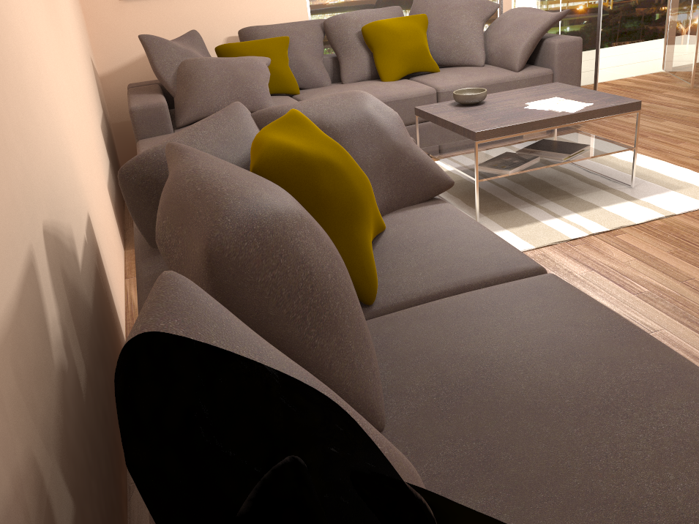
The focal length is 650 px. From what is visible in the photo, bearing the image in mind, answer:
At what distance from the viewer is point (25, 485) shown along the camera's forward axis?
3.60 feet

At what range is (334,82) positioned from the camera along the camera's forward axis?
5.70 meters

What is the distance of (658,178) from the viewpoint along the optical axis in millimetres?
4253

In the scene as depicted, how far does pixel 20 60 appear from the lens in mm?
1948

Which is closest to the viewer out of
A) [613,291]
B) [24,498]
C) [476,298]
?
[24,498]

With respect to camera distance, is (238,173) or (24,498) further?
(238,173)

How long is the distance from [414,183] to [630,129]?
348 centimetres

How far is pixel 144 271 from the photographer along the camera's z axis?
1852 mm

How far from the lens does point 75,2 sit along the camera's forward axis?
4.72m

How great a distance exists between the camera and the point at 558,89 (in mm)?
4412

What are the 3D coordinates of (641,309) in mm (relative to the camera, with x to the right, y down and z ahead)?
(1267, 208, 2829)

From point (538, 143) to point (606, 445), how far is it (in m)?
3.25

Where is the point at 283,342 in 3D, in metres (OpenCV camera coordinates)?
(-0.13, 0.16, 1.32)

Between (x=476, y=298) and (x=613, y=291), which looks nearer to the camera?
(x=476, y=298)

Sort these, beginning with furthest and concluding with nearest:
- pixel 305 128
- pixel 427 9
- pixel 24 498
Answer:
1. pixel 427 9
2. pixel 305 128
3. pixel 24 498

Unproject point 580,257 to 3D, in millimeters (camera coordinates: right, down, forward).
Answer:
(1188, -25, 3346)

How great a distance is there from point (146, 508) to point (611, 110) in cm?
331

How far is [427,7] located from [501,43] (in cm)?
77

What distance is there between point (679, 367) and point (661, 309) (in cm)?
140

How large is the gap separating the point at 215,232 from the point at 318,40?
4709 mm

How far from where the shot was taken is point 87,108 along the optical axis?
3761mm

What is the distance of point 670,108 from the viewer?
584 centimetres

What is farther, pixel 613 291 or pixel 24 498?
pixel 613 291
